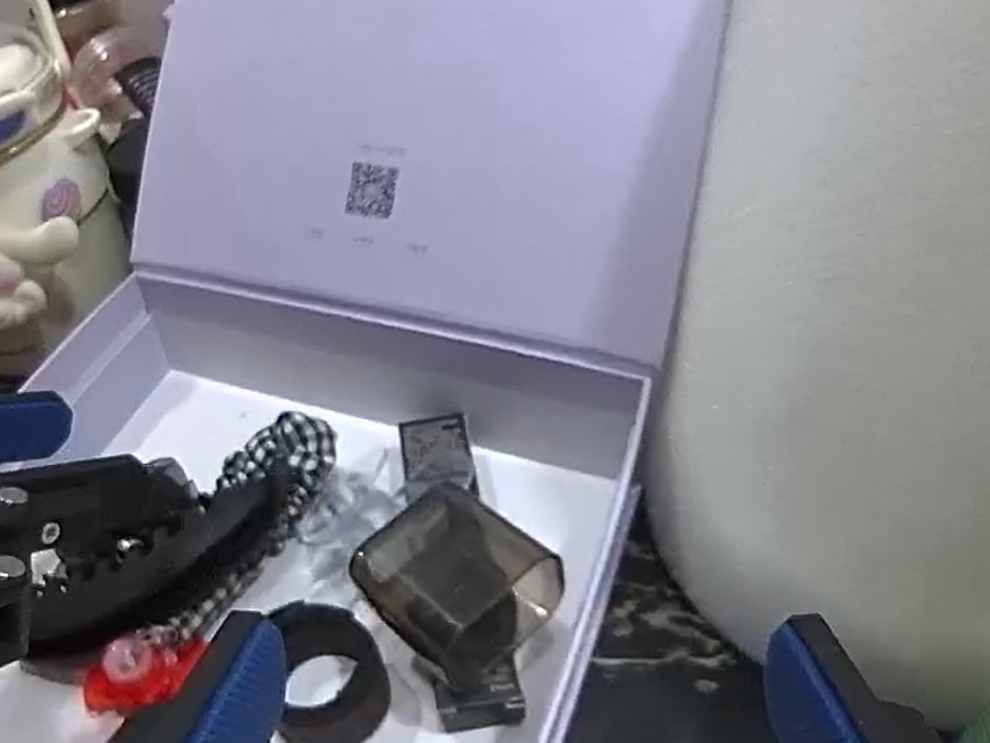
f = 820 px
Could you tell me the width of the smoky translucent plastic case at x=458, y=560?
Around 0.050m across.
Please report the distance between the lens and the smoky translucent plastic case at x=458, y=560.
It's about 0.220m away.
